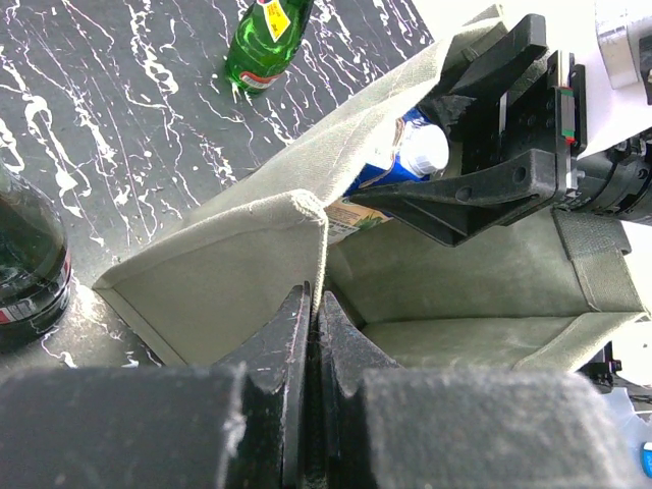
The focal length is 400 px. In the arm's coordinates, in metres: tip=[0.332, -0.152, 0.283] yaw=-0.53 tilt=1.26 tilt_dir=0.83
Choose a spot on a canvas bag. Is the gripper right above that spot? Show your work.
Canvas bag: at (231, 267)
Going straight down, the gripper lands at: (158, 348)
Gap right in the image ≈ -0.020 m (measured in the arm's xy plane; from this camera angle, the point appears right of the landing spot)
Gap up in the image ≈ 0.018 m
Image right, in the arm's axes = (cos(yaw), sin(yaw)) = (cos(-0.53), sin(-0.53)) = (0.863, -0.506)
Image up, in the arm's axes = (-sin(yaw), cos(yaw)) = (0.506, 0.863)
Move = gap right × image right + gap up × image up = -0.020 × (0.863, -0.506) + 0.018 × (0.506, 0.863) = (-0.008, 0.026) m
New position = tip + move = (0.332, -0.152) + (-0.008, 0.026) = (0.324, -0.126) m
Distance to move = √((-0.008)² + 0.026²) = 0.027 m
Lined up (within 0.02 m)? 0.027 ≥ 0.02, so no
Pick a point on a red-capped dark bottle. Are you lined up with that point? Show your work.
Red-capped dark bottle: at (35, 259)
Going straight down, the gripper lands at: (158, 348)
Gap right in the image ≈ -0.093 m
Gap up in the image ≈ 0.018 m
Image right, in the arm's axes = (cos(yaw), sin(yaw)) = (cos(-0.53), sin(-0.53)) = (0.863, -0.506)
Image up, in the arm's axes = (-sin(yaw), cos(yaw)) = (0.506, 0.863)
Move = gap right × image right + gap up × image up = -0.093 × (0.863, -0.506) + 0.018 × (0.506, 0.863) = (-0.071, 0.063) m
New position = tip + move = (0.332, -0.152) + (-0.071, 0.063) = (0.261, -0.089) m
Distance to move = √((-0.071)² + 0.063²) = 0.095 m
Lined up (within 0.02 m)? 0.095 ≥ 0.02, so no
